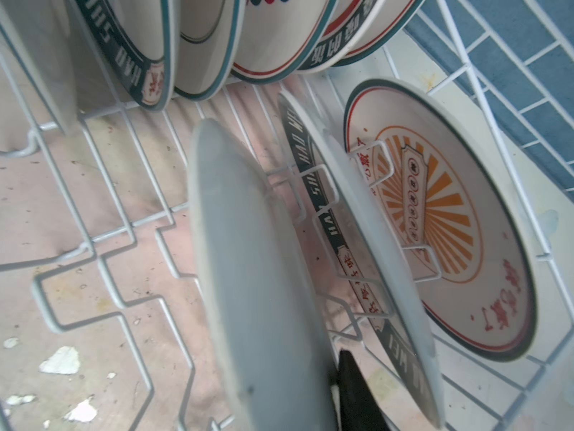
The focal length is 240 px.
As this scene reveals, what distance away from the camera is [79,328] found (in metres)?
0.185

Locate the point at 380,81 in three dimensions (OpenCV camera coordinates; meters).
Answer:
(0.054, -0.072, 0.138)

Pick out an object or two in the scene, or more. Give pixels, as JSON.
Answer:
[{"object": "white-backed plate", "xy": [257, 279]}]

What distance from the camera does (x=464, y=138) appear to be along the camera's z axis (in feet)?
0.347

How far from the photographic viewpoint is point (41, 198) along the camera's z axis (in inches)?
7.60

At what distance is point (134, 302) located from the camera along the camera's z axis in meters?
0.195

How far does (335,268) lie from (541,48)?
363 mm

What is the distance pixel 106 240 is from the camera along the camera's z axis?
198 millimetres

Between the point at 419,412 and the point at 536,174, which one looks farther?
the point at 536,174

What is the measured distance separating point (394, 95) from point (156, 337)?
228 mm

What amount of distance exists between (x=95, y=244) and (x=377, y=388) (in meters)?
0.275

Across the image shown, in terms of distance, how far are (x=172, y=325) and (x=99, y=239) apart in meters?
0.082

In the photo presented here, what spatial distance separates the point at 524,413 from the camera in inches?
10.67

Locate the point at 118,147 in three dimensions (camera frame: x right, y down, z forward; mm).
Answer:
(-133, -50, 211)

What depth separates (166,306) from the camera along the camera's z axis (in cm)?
19.9

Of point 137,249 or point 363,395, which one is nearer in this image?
point 363,395

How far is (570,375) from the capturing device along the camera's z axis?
30.2 centimetres

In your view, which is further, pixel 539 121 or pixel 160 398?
pixel 539 121
